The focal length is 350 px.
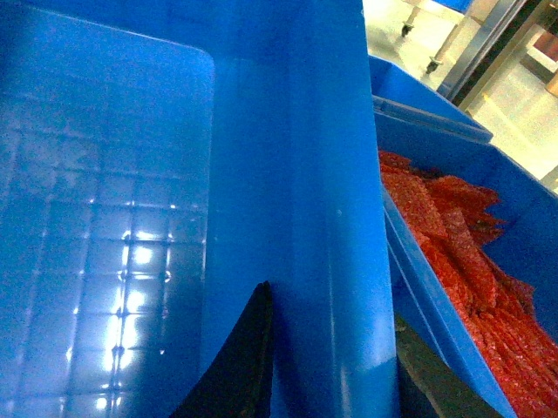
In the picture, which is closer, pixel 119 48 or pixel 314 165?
pixel 314 165

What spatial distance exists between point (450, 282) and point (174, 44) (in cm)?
36.4

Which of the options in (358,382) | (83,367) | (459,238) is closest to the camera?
(358,382)

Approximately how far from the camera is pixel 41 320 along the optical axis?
183 millimetres

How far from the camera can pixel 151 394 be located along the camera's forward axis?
187mm

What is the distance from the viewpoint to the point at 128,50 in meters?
0.233

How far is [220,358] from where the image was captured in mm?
70

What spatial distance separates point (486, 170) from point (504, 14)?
38.7 cm

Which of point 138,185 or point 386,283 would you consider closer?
point 386,283

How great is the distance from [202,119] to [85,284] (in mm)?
127

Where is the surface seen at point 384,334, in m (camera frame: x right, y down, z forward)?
(0.019, 0.024, 0.069)

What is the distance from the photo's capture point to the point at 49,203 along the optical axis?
20.0cm

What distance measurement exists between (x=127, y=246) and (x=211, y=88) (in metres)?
0.122

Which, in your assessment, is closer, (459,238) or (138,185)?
(138,185)

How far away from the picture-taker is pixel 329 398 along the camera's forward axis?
0.219 feet

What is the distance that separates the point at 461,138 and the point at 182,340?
59.8 centimetres

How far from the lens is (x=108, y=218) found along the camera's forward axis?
20.8 cm

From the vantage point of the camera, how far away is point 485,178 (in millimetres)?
645

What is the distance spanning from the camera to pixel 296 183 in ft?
0.300

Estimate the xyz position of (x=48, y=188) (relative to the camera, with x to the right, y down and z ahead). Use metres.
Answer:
(-0.139, -0.016, 0.202)

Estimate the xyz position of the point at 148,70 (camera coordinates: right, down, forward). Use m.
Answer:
(-0.093, -0.099, 0.235)

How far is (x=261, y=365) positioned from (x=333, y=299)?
19 millimetres

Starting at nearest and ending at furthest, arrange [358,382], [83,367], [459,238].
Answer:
[358,382], [83,367], [459,238]
